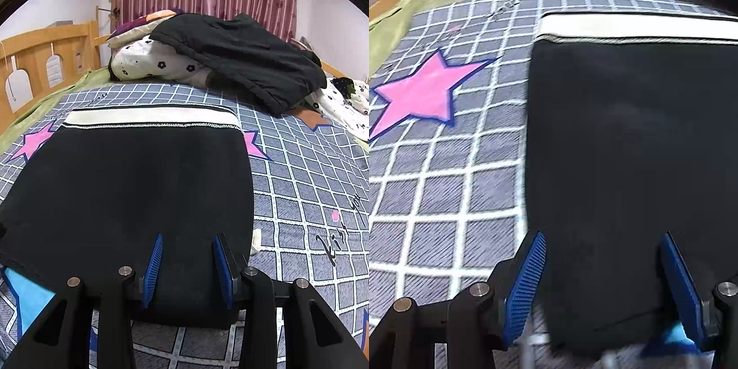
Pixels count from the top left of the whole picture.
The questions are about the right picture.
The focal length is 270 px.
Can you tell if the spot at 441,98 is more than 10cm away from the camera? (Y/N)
Y
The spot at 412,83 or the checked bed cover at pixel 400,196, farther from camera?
The spot at 412,83, it's more distant.
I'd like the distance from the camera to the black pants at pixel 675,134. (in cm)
Looks like 16.0cm.
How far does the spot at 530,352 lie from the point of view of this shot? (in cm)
Depth: 12.1cm.
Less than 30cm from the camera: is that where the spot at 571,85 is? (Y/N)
Y
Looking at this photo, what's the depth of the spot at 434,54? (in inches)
13.1in, roughly.
